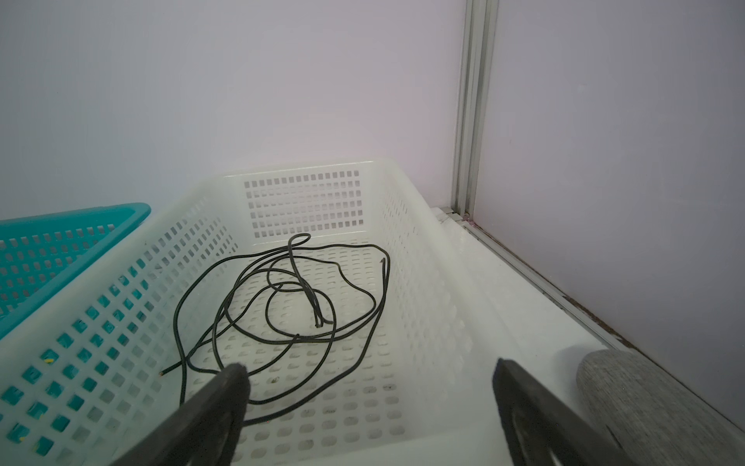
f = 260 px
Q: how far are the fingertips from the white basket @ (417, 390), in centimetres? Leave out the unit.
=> 12.5
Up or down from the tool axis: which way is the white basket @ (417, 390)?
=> down
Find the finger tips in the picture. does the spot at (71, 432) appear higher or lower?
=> Lower.
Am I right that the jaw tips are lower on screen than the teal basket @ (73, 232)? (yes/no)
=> Yes.
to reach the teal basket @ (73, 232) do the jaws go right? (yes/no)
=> No.
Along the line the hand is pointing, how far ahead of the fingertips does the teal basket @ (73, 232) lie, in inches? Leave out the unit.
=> 7.7
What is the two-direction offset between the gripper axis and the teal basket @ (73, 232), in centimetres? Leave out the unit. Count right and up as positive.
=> (-32.0, -4.8)
